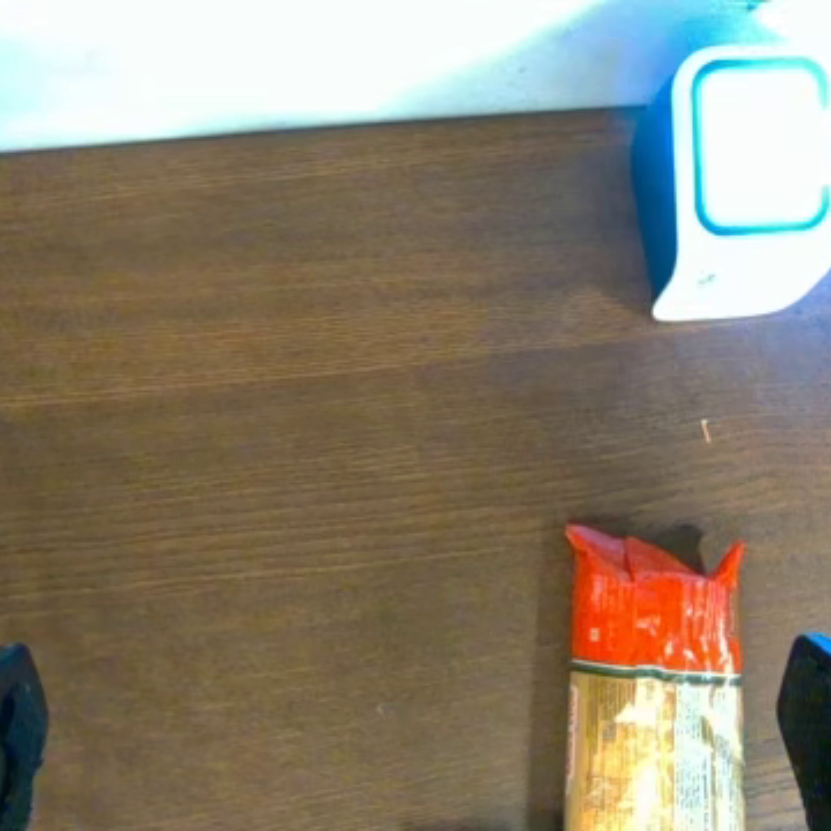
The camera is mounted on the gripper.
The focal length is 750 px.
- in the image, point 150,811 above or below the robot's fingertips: Below.
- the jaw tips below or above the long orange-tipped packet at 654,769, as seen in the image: Above.
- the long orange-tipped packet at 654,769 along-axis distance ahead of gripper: 16.8 cm.
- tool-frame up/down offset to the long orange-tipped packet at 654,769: Down 22.6 cm.
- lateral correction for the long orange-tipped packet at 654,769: Right.
